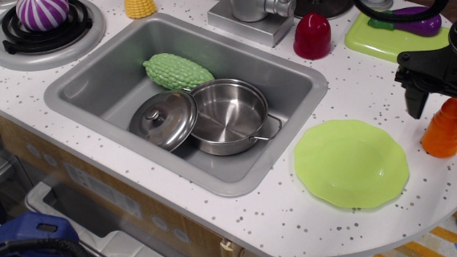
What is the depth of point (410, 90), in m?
0.40
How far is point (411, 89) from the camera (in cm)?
39.6
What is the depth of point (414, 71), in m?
0.39
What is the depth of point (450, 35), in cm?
33.9
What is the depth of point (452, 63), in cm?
35.5
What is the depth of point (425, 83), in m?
0.39
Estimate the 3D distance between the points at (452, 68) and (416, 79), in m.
0.04
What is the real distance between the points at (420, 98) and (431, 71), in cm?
3.0
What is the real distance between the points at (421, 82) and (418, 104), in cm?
2.5
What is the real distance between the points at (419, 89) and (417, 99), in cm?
1.4
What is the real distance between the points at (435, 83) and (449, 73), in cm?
2.8
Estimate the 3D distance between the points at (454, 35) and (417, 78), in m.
0.06
